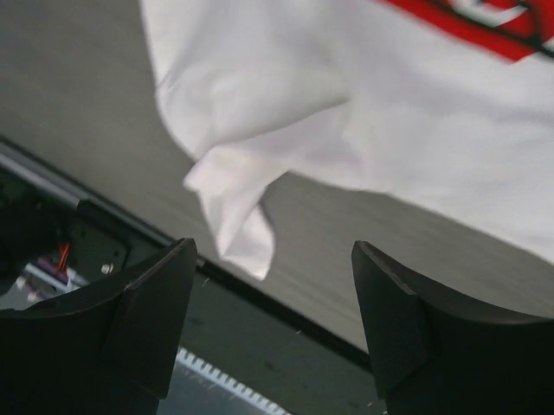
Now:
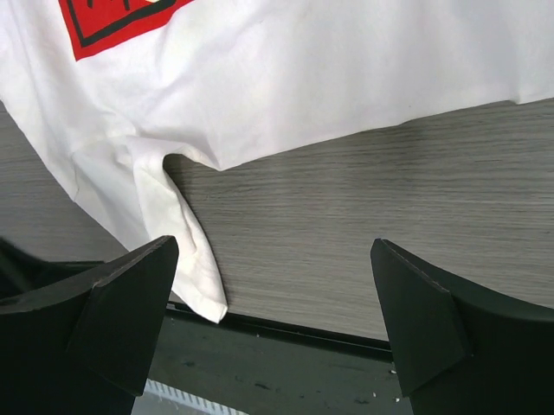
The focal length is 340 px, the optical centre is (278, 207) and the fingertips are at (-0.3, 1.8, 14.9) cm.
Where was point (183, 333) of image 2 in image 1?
[215, 299]
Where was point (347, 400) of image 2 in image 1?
[342, 401]
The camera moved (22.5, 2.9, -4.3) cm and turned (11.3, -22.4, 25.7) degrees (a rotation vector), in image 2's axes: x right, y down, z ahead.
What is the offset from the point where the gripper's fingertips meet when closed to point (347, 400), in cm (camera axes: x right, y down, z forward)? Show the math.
Match in image 1: (342, 401)
Lens distortion: small
Corrected for the turn = (342, 401) rotated by (-11.3, 22.4, -25.7) degrees = (662, 461)
Shift in x = 662 - 347 = 315 px
Pixels from centre = 662 - 278 = 384 px
Depth = (focal length * move right - pixels from centre * move ahead) / shift = (340 * 22.5 - 384 * (-4.3)) / 315 = (7650 - (-1651.2)) / 315 = 9301.2 / 315 = 29.5 cm
Right of the camera ≈ 6.1 cm
Down from the camera ≈ 17.0 cm
Offset = (right, down, depth) - fingertips = (6.1, 17.0, 29.5) - (-0.3, 1.8, 14.9) = (6.4, 15.2, 14.6) cm
Would closing now pinch that exact spot? no
